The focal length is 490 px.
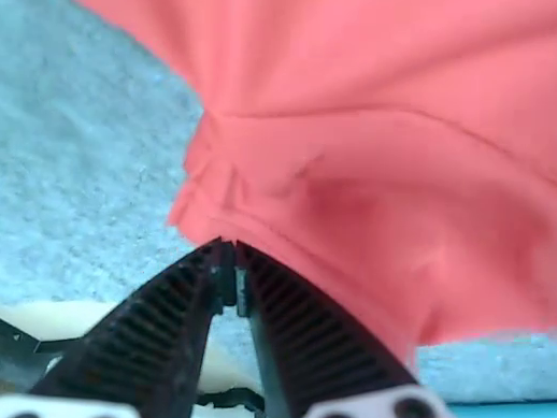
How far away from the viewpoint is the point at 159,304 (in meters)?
0.10

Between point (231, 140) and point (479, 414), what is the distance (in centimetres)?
16.7

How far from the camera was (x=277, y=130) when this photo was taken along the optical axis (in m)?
0.13

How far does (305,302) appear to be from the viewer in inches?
4.25

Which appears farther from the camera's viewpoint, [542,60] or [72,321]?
[72,321]

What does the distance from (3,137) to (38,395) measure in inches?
3.80

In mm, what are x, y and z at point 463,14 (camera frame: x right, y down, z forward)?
(42, -44, 110)

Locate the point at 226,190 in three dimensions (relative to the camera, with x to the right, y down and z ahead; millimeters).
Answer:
(-16, -5, 146)

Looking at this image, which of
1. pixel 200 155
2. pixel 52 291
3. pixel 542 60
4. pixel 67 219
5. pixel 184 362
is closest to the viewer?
pixel 184 362

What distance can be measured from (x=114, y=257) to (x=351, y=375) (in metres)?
0.12

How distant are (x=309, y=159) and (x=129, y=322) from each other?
0.212ft

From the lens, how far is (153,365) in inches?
3.52

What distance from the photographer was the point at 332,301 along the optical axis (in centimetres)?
10.8

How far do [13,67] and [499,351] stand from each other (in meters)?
0.20

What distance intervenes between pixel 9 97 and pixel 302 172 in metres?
0.09

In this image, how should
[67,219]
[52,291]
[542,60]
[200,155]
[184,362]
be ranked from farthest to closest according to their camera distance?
1. [52,291]
2. [67,219]
3. [200,155]
4. [542,60]
5. [184,362]

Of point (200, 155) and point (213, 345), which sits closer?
point (200, 155)

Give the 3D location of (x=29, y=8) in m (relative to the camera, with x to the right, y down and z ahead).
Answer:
(-0.063, -0.051, 0.122)

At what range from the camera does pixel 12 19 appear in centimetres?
12.4

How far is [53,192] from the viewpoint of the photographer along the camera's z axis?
161mm

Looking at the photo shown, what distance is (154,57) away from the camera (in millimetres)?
128

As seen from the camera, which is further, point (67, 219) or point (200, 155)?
point (67, 219)

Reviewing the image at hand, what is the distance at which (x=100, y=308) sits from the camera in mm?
201
